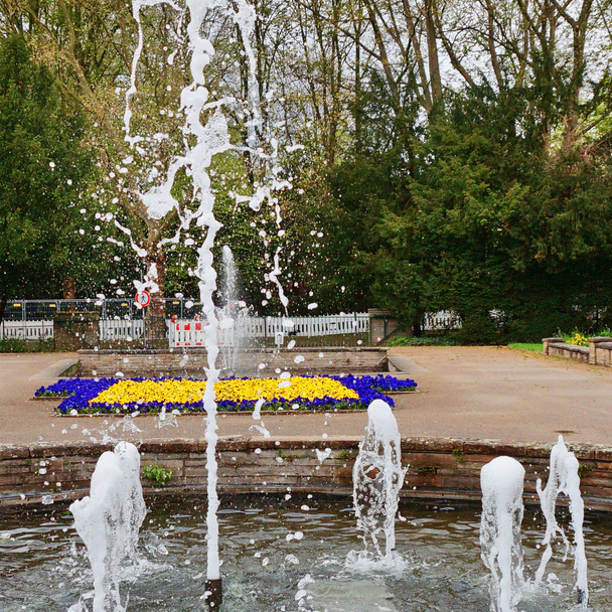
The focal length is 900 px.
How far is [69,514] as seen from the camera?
7.22m

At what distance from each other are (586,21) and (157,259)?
601 inches

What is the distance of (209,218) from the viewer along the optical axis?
547cm

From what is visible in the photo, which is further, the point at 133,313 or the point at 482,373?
the point at 133,313

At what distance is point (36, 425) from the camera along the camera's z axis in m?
10.3

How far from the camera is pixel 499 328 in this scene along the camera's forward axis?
2659cm

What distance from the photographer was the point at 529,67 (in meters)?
31.6

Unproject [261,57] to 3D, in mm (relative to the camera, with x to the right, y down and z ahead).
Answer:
(-1669, -8940, 33365)

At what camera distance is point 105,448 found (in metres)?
7.78

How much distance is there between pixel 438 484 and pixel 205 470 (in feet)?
6.86

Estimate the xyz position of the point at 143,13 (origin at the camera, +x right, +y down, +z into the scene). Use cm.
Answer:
(-472, -839, 2639)

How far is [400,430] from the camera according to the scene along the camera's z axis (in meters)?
9.67

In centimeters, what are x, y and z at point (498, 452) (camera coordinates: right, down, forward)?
(164, 126, 771)

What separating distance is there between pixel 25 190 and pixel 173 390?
1644cm

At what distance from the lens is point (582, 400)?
41.2 ft

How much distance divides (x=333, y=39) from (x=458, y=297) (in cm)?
1191

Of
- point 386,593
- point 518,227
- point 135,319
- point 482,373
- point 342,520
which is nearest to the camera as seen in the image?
point 386,593

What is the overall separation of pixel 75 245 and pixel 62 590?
24174mm

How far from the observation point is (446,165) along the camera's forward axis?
26.2 m

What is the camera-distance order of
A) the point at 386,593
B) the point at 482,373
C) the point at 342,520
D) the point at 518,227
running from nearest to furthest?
the point at 386,593, the point at 342,520, the point at 482,373, the point at 518,227

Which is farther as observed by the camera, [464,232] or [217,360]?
[464,232]

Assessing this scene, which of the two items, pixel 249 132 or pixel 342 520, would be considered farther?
pixel 249 132

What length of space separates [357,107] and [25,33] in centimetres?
1125
